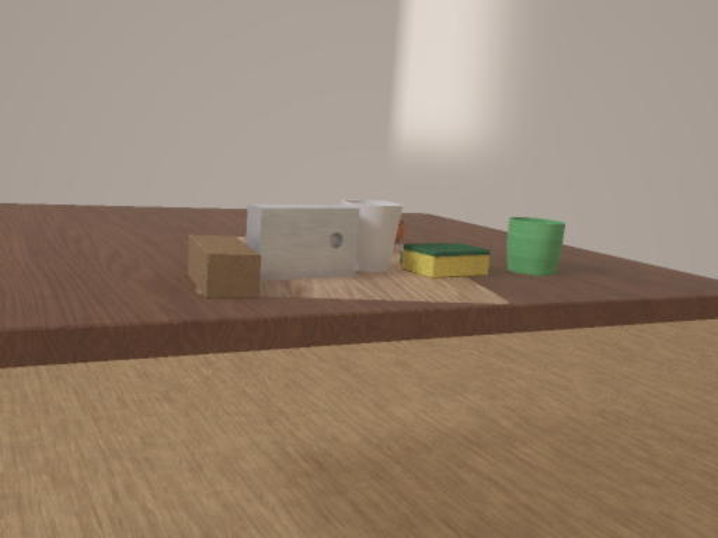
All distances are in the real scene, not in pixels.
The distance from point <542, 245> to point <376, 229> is 0.220 metres.
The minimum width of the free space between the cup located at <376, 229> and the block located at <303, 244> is 0.011 metres.
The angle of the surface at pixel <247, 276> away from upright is 0 deg.
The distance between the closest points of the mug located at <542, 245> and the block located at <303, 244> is 0.227 metres.
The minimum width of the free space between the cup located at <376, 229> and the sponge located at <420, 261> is 0.012 metres.
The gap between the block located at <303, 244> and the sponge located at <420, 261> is 0.082 metres.
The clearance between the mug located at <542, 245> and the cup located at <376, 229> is 0.155 metres.
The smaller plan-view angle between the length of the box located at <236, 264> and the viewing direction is 22 deg.
